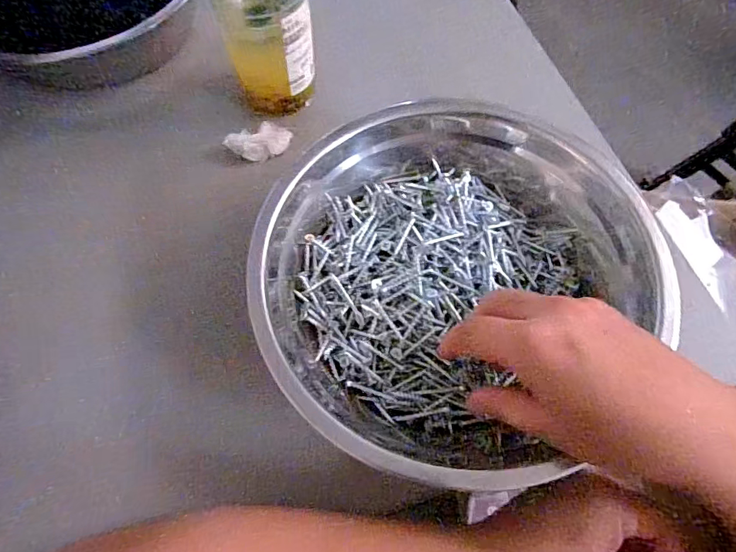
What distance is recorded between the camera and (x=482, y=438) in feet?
0.95

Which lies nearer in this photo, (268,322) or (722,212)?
(268,322)

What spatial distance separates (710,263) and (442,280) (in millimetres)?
569

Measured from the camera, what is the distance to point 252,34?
36.8 centimetres

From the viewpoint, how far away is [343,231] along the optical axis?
33.0 cm

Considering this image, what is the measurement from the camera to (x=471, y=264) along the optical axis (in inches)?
12.62

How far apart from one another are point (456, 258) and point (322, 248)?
9.4 cm

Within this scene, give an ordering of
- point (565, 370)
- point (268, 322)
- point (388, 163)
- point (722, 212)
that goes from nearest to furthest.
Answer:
point (565, 370), point (268, 322), point (388, 163), point (722, 212)

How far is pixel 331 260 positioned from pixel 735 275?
0.64m

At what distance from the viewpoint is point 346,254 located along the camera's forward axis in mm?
317

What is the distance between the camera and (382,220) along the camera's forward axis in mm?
331

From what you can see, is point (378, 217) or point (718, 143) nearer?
point (378, 217)

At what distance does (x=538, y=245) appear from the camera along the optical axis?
0.34 m

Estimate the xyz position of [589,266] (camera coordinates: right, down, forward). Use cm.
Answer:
(15.7, -0.7, 32.7)

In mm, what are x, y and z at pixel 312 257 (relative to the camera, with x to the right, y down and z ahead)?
(-39, -13, 321)

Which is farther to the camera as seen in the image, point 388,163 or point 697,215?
point 697,215

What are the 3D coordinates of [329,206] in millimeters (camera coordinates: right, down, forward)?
(-29, -52, 347)

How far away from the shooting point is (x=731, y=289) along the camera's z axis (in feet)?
2.10

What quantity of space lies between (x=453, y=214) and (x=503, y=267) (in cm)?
5.1

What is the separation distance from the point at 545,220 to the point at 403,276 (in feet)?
0.41

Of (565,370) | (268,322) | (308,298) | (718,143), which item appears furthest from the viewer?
(718,143)

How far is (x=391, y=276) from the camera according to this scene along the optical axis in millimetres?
311

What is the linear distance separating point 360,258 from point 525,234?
0.424ft
